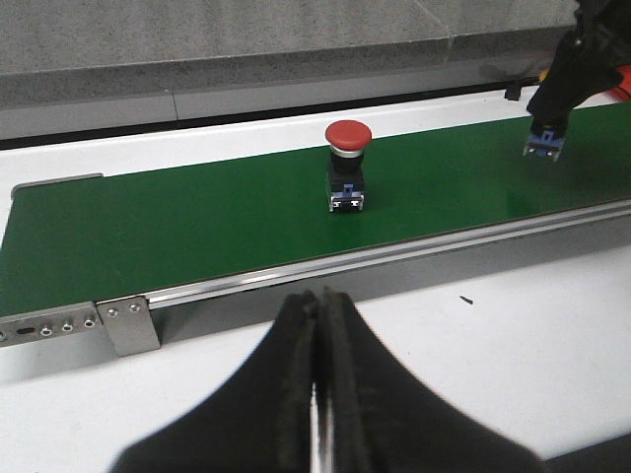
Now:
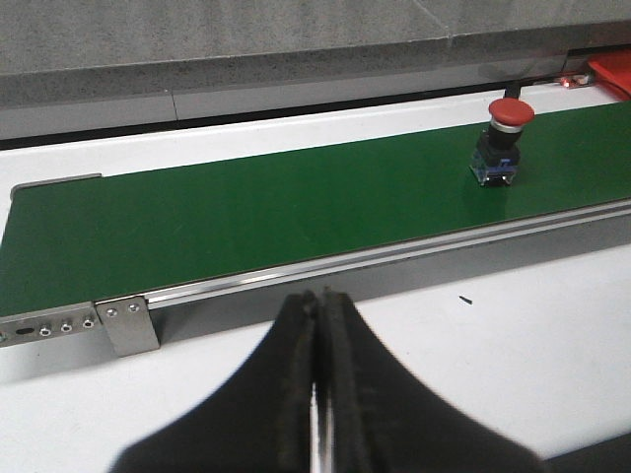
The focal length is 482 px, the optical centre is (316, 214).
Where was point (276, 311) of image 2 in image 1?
[276, 312]
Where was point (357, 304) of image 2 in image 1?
[357, 304]
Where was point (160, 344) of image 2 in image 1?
[161, 344]
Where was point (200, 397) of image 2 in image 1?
[201, 397]
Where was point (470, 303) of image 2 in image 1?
[471, 303]
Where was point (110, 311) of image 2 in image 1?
[111, 311]
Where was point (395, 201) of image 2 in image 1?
[396, 201]
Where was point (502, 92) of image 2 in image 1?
[502, 92]
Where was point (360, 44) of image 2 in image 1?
[361, 44]
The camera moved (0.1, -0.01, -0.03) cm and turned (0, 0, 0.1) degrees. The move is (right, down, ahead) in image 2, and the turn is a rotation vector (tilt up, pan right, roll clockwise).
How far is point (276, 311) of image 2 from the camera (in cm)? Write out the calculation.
In image 1: (276, 312)
Lens distortion: small
Corrected for the turn = (276, 312) rotated by (0, 0, -0.1) degrees = (276, 312)
Shift in y = 312 - 311 = 1 px, too small to triangulate
Depth by eye ≈ 43.2 cm
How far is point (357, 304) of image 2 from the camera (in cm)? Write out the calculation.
In image 1: (357, 304)
Lens distortion: small
Corrected for the turn = (357, 304) rotated by (0, 0, -0.1) degrees = (357, 304)
Shift in x = 357 - 357 = 0 px, too small to triangulate
Depth by eye ≈ 43.9 cm
